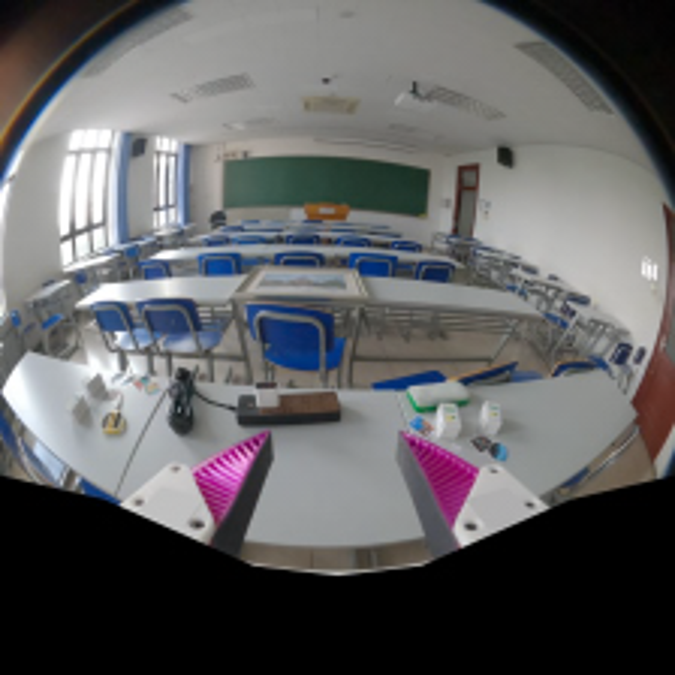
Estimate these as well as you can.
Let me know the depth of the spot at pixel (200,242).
2902 mm
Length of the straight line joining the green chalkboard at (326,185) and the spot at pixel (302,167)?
807 mm
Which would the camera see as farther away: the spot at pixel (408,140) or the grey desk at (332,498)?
The spot at pixel (408,140)
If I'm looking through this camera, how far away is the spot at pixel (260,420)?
516 mm
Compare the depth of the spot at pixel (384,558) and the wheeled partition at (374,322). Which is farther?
Can't see any wheeled partition
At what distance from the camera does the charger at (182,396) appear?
510 mm
